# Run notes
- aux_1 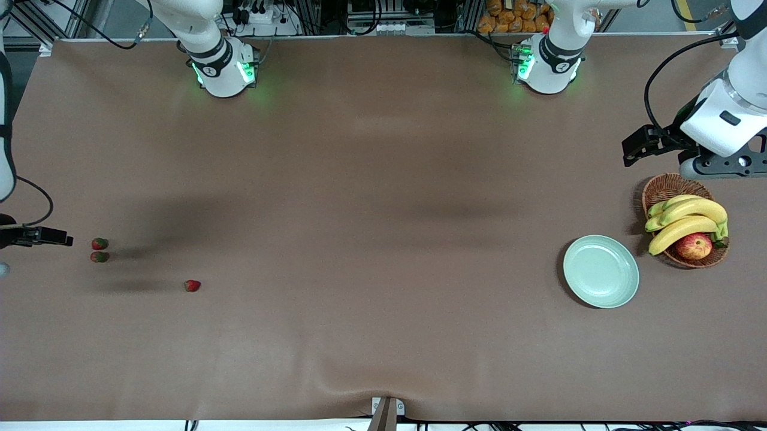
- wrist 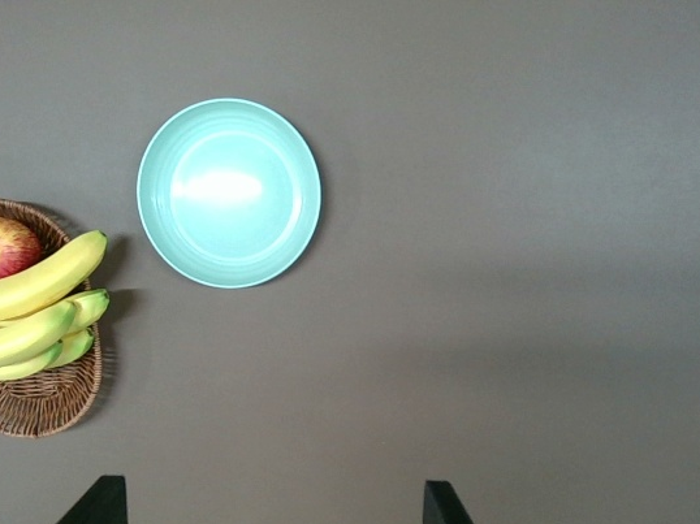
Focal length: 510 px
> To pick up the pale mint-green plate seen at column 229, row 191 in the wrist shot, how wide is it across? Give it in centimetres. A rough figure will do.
19 cm
